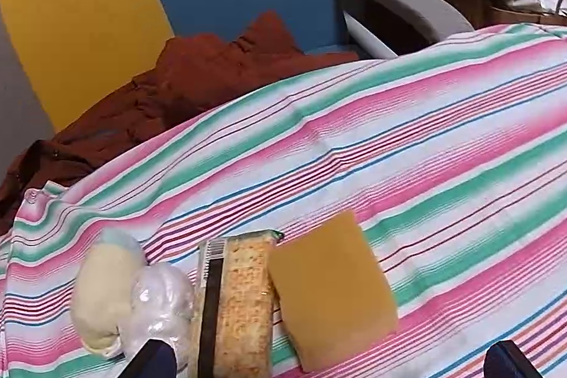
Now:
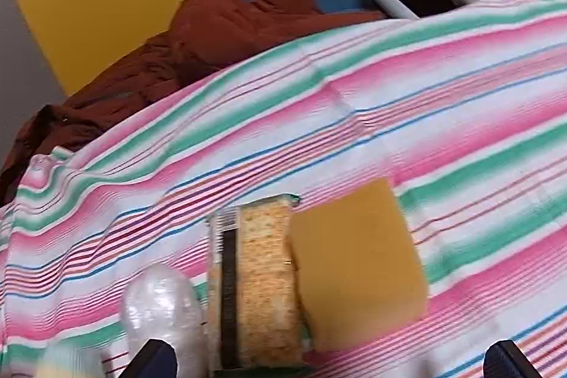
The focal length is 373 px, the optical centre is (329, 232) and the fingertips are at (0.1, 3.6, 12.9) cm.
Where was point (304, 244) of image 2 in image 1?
[284, 273]
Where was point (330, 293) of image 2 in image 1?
[308, 317]
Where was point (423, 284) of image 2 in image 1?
[392, 307]
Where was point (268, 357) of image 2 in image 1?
[239, 375]
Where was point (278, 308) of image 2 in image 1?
[252, 333]
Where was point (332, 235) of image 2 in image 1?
[309, 265]
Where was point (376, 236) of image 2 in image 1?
[348, 265]
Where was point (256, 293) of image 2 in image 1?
[234, 318]
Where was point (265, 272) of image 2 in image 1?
[244, 299]
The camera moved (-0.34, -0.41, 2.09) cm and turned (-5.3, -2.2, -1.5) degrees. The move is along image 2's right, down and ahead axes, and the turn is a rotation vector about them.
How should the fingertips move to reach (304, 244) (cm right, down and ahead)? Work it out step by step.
Match in image 1: (284, 273)
Lens distortion: too large to triangulate
Estimated depth ≈ 17.2 cm
Right of the camera = (x − centre x) × depth ÷ focal length = (304 − 329) × 17.2 ÷ 373 = -1.2 cm
Down from the camera = (y − centre y) × depth ÷ focal length = (244 − 232) × 17.2 ÷ 373 = 0.6 cm
Offset = (right, down, depth) − fingertips = (-1.2, 0.6, 17.2) − (0.1, 3.6, 12.9) = (-1.3, -3.0, 4.3) cm
Would closing now pinch that exact spot? no
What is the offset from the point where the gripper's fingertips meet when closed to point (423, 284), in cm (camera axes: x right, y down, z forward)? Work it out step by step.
Match in image 1: (392, 307)
Lens distortion: too large to triangulate
Estimated depth ≈ 15.5 cm
Right of the camera = (x − centre x) × depth ÷ focal length = (423 − 329) × 15.5 ÷ 373 = 3.9 cm
Down from the camera = (y − centre y) × depth ÷ focal length = (284 − 232) × 15.5 ÷ 373 = 2.2 cm
Offset = (right, down, depth) − fingertips = (3.9, 2.2, 15.5) − (0.1, 3.6, 12.9) = (3.8, -1.4, 2.6) cm
Would closing now pinch that exact spot? no
